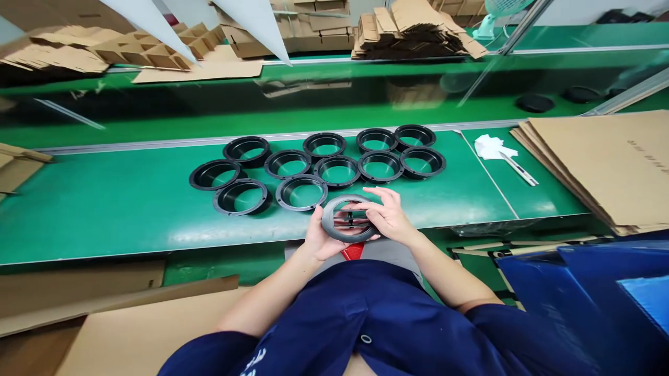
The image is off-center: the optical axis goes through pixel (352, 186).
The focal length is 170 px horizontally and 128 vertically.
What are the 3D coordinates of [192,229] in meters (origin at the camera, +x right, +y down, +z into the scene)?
(-0.400, 0.142, 0.416)

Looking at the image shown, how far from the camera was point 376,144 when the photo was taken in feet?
1.73

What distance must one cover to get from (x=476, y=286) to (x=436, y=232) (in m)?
0.92

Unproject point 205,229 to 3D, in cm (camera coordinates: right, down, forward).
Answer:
(-36.6, 14.3, 41.4)

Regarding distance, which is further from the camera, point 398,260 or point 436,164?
point 398,260

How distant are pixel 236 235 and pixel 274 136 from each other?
0.36 meters

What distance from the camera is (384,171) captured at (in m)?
0.48

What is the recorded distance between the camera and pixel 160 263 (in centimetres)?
109.6

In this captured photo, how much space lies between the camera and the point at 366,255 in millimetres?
613

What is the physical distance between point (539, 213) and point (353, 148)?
57.5 cm

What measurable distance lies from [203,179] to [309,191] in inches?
11.11

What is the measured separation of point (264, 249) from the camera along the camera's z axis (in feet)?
3.58

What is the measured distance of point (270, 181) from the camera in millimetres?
463

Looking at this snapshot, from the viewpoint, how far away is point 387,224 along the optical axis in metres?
0.30

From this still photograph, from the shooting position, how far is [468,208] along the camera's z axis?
42.7 cm

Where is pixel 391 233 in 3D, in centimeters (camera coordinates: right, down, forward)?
(7.0, 11.2, 30.0)

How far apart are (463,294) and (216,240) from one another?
523 millimetres

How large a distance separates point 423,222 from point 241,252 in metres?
1.22

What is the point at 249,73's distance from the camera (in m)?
0.76
